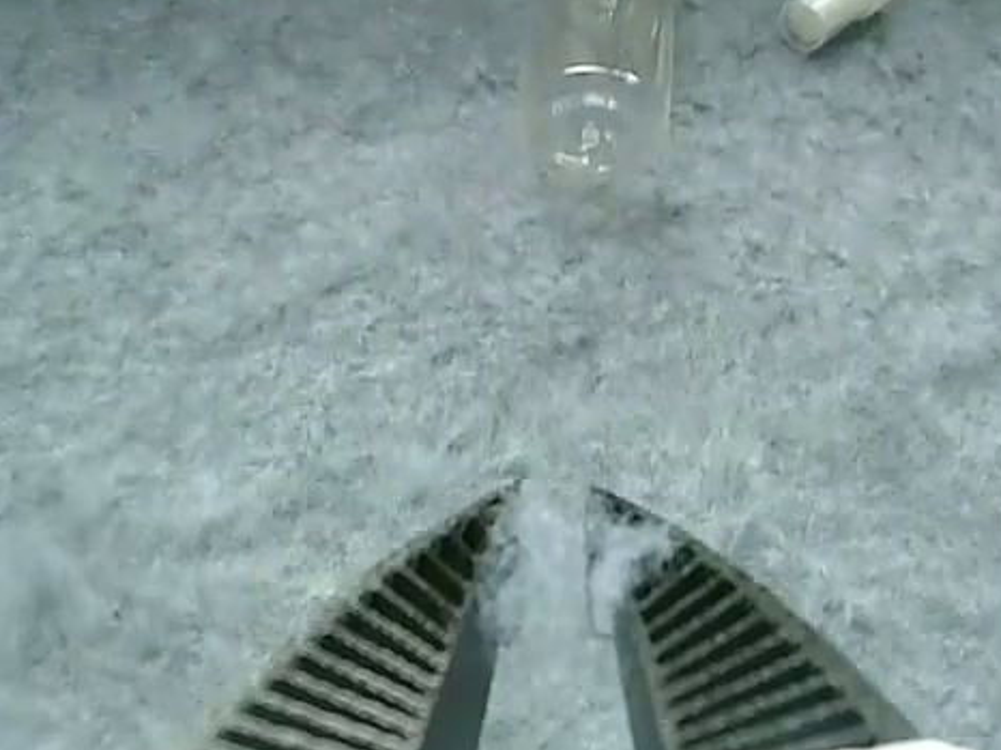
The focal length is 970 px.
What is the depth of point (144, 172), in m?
0.264
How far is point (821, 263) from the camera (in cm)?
27.0
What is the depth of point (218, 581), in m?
0.210
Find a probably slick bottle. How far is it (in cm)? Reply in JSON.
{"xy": [598, 63], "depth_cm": 30.3}
